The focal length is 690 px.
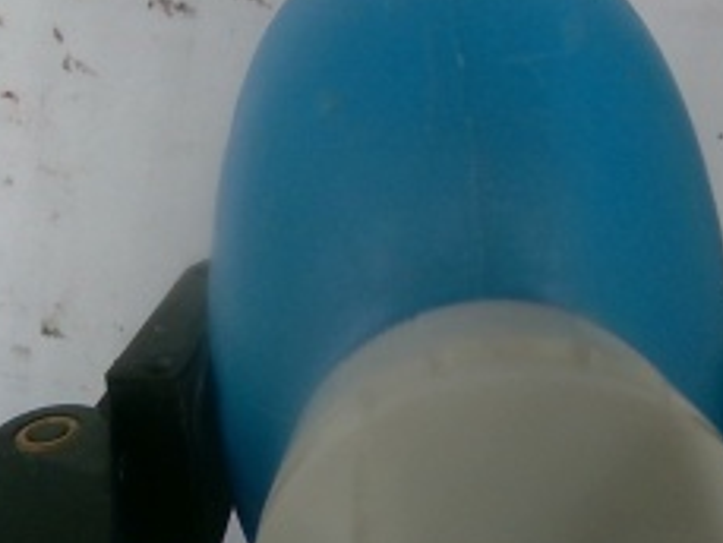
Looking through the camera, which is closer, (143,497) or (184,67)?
(143,497)

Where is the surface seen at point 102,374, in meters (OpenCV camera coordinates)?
(-0.091, 0.036, 0.243)

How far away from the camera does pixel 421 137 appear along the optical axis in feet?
0.24

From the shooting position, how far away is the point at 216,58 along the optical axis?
215mm

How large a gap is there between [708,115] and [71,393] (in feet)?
0.77

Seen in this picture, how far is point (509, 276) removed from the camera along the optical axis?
6.9 centimetres

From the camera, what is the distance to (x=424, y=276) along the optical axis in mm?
69

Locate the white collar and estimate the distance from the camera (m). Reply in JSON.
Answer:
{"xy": [528, 494], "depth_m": 0.051}

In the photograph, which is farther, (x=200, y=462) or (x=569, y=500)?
(x=200, y=462)

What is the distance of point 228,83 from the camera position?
216 millimetres

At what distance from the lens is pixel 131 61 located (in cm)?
21.7

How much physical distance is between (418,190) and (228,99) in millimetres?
161

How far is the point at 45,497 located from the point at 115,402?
0.01 metres

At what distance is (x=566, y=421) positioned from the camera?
5.2 cm

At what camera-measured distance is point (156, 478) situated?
0.08 meters

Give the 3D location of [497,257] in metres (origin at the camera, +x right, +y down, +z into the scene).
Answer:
(0.014, -0.001, 0.069)

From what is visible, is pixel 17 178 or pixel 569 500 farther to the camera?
pixel 17 178
